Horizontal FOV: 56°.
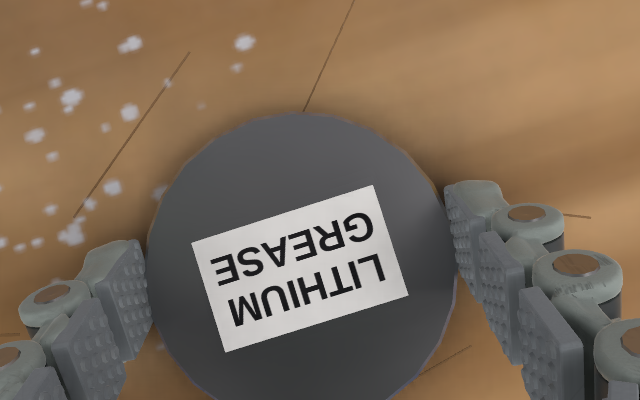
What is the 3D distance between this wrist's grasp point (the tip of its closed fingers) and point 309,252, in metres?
0.009

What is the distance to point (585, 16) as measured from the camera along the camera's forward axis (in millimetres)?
165

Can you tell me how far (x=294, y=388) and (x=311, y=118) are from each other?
0.07 metres

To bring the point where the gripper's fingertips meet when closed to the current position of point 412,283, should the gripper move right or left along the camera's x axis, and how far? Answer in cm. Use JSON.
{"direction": "right", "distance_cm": 3.0}

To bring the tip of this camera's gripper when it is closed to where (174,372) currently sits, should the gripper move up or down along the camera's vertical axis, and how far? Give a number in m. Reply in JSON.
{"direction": "down", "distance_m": 0.030}

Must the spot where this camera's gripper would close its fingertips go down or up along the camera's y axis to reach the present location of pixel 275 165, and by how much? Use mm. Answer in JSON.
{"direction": "up", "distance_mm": 27}

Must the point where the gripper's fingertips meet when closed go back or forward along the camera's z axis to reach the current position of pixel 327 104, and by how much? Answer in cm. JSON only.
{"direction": "forward", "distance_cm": 2.0}

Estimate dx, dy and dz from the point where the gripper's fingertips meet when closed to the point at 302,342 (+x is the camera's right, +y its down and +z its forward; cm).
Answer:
(0.1, 1.9, 0.8)

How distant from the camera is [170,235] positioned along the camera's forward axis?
15.8cm

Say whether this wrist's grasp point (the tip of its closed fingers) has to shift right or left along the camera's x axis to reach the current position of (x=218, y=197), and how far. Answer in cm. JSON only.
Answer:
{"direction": "left", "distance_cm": 2.1}

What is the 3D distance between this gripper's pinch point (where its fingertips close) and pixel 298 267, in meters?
0.008

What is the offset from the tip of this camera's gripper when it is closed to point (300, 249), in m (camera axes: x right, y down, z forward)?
(0.001, -0.005, 0.008)

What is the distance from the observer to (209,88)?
0.17 m

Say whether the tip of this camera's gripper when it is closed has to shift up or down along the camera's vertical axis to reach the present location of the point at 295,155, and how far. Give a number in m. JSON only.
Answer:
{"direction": "up", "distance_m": 0.030}

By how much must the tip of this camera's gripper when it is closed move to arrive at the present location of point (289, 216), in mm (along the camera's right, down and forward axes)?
(-2, -14, 8)

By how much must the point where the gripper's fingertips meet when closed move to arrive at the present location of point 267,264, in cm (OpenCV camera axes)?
(-0.8, -0.1, 0.8)

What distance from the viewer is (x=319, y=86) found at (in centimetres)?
16.8

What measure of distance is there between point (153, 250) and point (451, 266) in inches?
3.07

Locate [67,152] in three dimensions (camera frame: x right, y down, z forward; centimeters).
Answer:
(-7.2, -1.4, 17.1)

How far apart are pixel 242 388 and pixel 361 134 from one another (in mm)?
73
